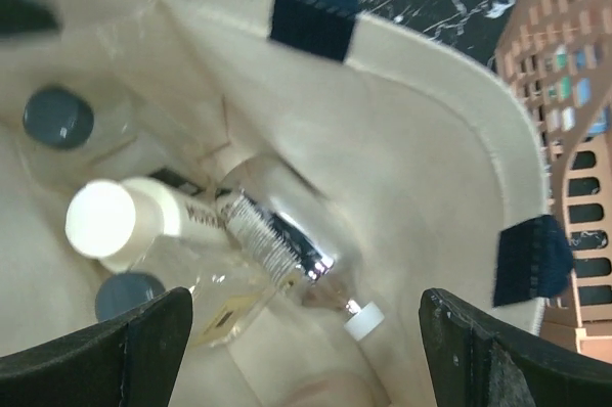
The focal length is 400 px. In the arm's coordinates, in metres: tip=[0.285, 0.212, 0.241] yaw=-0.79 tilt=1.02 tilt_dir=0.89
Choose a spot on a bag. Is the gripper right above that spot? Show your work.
Bag: at (412, 138)
Going straight down, the gripper lands at: (346, 299)
Offset right in the image ≈ 0.046 m
Offset up in the image ≈ 0.091 m
Image right, in the arm's axes = (cos(yaw), sin(yaw)) = (cos(-0.79), sin(-0.79)) = (0.704, -0.710)
Image up, in the arm's axes = (-sin(yaw), cos(yaw)) = (0.710, 0.704)
Move = offset right × image right + offset up × image up = 0.046 × (0.704, -0.710) + 0.091 × (0.710, 0.704) = (0.097, 0.031) m
Goal = tip + move = (0.285, 0.212) + (0.097, 0.031) = (0.382, 0.243) m
Distance to move = √(0.097² + 0.031²) = 0.102 m
Lined up (within 0.02 m)? 0.102 ≥ 0.02, so no
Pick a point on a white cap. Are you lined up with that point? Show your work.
White cap: at (115, 222)
Going straight down, the gripper lands at: (346, 299)
Offset right in the image ≈ -0.130 m
Offset up in the image ≈ 0.045 m
Image right, in the arm's axes = (cos(yaw), sin(yaw)) = (cos(-0.79), sin(-0.79)) = (0.704, -0.710)
Image up, in the arm's axes = (-sin(yaw), cos(yaw)) = (0.710, 0.704)
Move = offset right × image right + offset up × image up = -0.130 × (0.704, -0.710) + 0.045 × (0.710, 0.704) = (-0.060, 0.124) m
Goal = tip + move = (0.285, 0.212) + (-0.060, 0.124) = (0.225, 0.336) m
Distance to move = √((-0.060)² + 0.124²) = 0.138 m
Lined up (within 0.02 m)? 0.138 ≥ 0.02, so no
